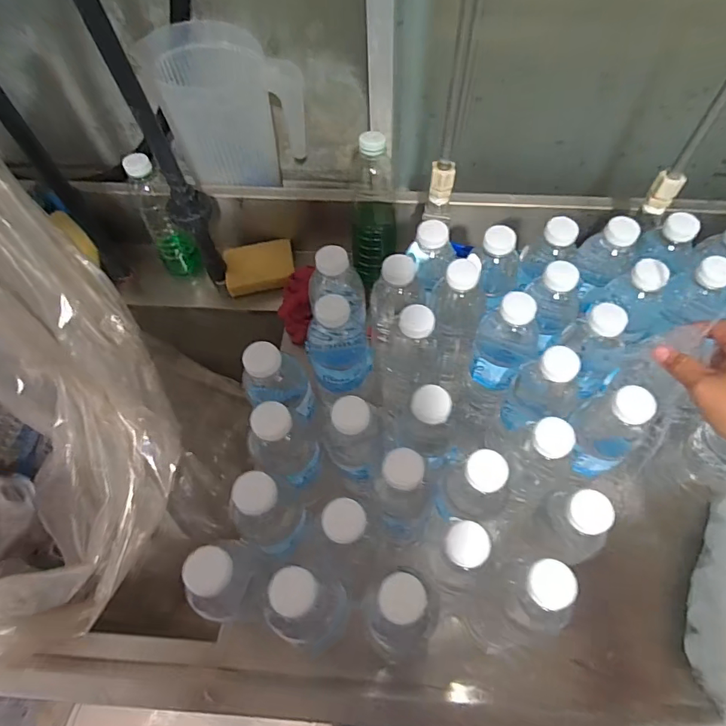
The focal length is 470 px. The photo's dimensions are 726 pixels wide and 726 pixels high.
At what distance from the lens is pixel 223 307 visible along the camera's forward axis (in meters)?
0.769

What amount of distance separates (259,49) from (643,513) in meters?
0.714

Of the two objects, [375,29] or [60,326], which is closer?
[60,326]

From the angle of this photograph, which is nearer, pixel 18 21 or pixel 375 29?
pixel 375 29

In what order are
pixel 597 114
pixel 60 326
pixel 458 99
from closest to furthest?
pixel 60 326 < pixel 458 99 < pixel 597 114

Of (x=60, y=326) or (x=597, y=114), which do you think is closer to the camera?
(x=60, y=326)

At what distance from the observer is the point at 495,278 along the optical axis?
49.9 centimetres

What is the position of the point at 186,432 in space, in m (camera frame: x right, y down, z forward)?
(-0.282, 0.113, 0.753)

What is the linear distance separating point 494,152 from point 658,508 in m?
0.528

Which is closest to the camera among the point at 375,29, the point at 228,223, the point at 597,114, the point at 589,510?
the point at 589,510

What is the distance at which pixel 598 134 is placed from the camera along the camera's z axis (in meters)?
0.641

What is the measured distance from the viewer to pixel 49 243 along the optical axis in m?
0.414

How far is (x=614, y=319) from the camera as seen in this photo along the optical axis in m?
0.413

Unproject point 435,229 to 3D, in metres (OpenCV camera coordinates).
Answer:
(0.073, -0.133, 0.473)

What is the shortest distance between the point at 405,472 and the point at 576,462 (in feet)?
0.596

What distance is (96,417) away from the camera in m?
0.461

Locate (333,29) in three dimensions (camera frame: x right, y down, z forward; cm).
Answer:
(-3.5, -41.3, 60.3)

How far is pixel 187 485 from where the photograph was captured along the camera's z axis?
1.907ft

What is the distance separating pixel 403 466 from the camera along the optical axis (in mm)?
356

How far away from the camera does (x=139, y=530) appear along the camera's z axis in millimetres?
484

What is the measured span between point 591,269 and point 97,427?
1.759ft

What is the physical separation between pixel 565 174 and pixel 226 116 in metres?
0.480

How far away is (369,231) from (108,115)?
45.9 centimetres
